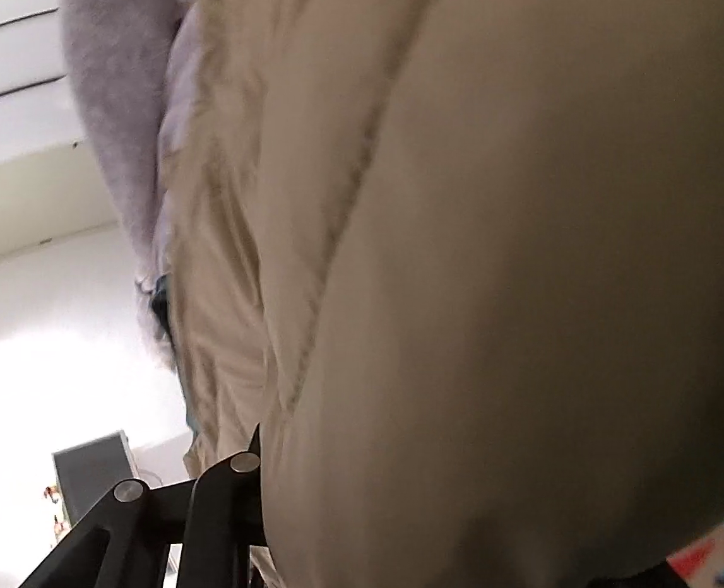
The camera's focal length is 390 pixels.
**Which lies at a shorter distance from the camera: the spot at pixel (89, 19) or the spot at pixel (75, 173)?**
the spot at pixel (89, 19)

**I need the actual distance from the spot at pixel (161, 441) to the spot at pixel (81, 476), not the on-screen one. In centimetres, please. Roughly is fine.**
51cm

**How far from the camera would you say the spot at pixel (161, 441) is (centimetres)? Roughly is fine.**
174cm

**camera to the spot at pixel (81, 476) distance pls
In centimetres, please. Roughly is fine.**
142cm

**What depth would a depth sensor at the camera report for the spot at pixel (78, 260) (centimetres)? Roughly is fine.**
231cm

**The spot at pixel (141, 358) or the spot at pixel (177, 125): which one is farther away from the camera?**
the spot at pixel (141, 358)

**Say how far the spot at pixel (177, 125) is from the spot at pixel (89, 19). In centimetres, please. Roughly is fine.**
23cm

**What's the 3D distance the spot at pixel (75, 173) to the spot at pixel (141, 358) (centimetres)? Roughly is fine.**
130cm

